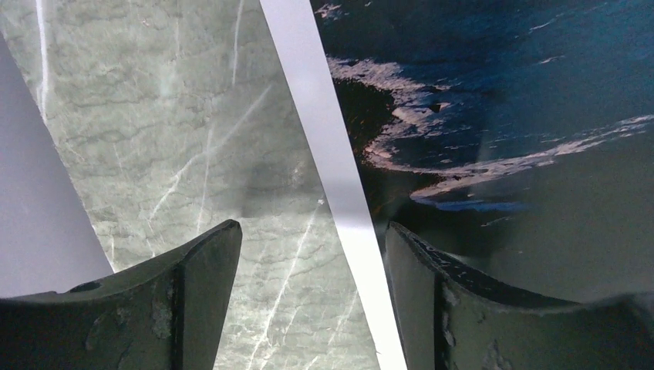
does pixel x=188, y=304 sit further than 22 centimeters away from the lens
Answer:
nope
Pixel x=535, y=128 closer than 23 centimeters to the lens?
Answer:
yep
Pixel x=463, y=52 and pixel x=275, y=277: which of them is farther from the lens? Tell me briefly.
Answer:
Of pixel x=463, y=52 and pixel x=275, y=277, the one with the larger depth is pixel x=275, y=277.
